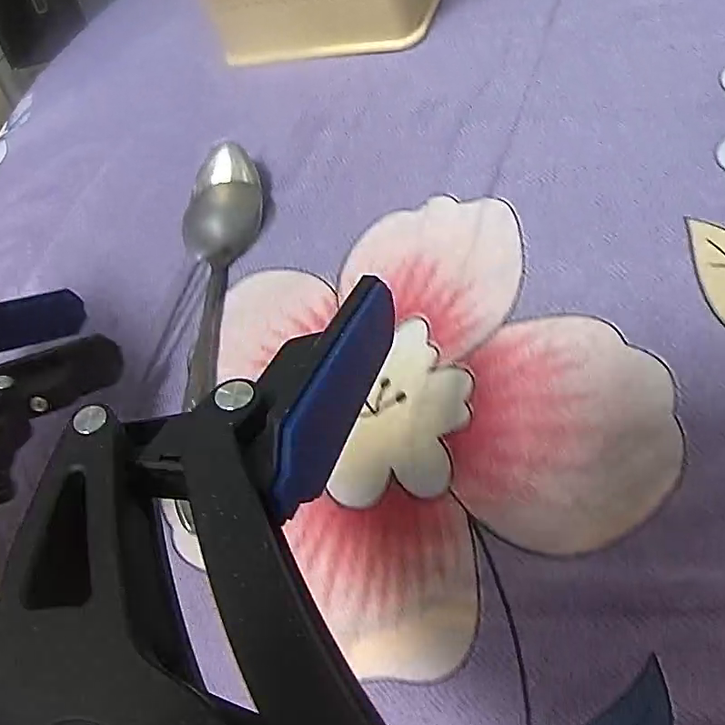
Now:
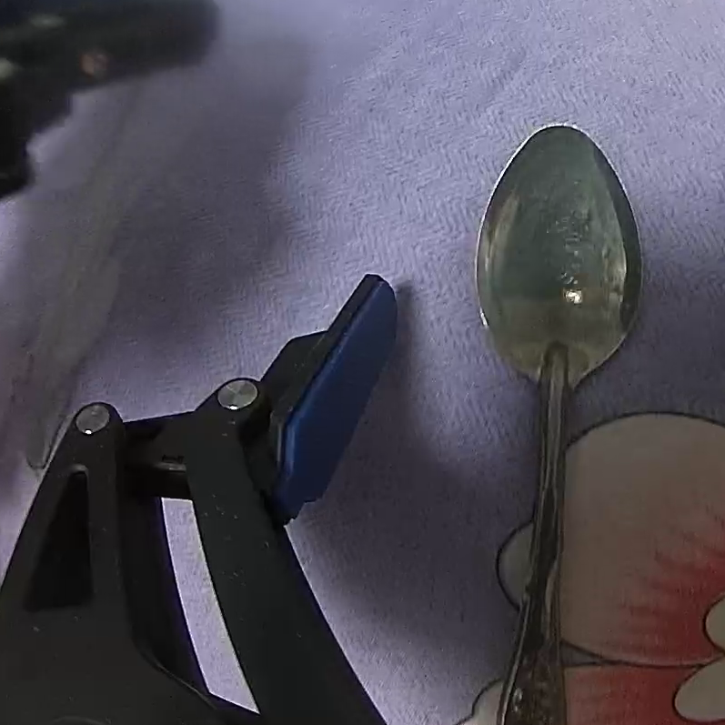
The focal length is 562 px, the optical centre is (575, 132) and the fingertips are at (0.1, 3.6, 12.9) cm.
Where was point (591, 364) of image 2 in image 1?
[233, 254]
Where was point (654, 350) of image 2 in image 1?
[268, 242]
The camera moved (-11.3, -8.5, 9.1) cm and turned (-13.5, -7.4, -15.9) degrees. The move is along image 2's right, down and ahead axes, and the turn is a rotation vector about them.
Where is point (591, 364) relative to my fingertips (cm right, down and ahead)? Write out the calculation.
In image 1: (233, 254)
Lens distortion: large, but it mostly cancels out here
Without the rotation = (233, 254) rotated by (13.5, 7.4, 15.9) degrees = (325, 36)
Parallax in y = 36 - 364 = -328 px
Pixels from centre = 36 - 132 = -96 px
Depth = (focal length × move down - pixels from centre × move ahead) / parallax = (562 × (-8.5) - (-96) × 9.1) / (-328) = (-4777 - (-873.6)) / (-328) = -3903.4 / (-328) = 11.9 cm
Right of the camera ≈ 0.4 cm
Down from the camera ≈ 5.2 cm
Offset = (right, down, depth) - fingertips = (0.4, 5.2, 11.9) - (0.1, 3.6, 12.9) = (0.3, 1.6, -1.0) cm
Between the fingers? maybe
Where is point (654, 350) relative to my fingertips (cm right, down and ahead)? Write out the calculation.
In image 1: (268, 242)
Lens distortion: large, but it mostly cancels out here
Without the rotation = (268, 242) rotated by (13.5, 7.4, 15.9) degrees = (357, 34)
Parallax in y = 34 - 350 = -316 px
Pixels from centre = 34 - 132 = -98 px
Depth = (focal length × move down - pixels from centre × move ahead) / parallax = (562 × (-8.5) - (-98) × 9.1) / (-316) = (-4777 - (-891.8)) / (-316) = -3885.2 / (-316) = 12.3 cm
Right of the camera ≈ 1.8 cm
Down from the camera ≈ 5.1 cm
Offset = (right, down, depth) - fingertips = (1.8, 5.1, 12.3) - (0.1, 3.6, 12.9) = (1.7, 1.5, -0.6) cm
Between the fingers? maybe
